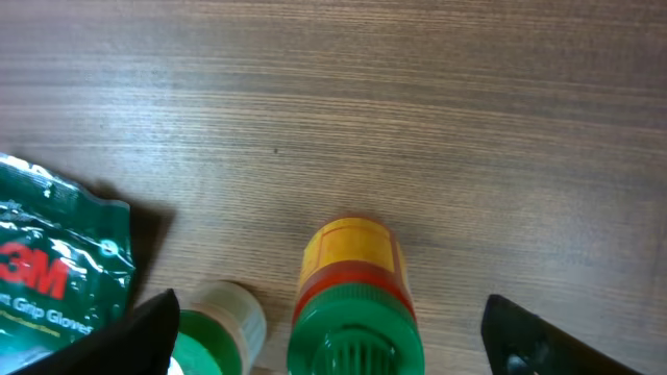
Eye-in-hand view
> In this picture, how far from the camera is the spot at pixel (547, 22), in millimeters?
~235 mm
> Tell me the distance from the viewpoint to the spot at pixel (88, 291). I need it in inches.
~9.7 in
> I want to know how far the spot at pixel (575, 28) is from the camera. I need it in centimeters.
~23.3 cm
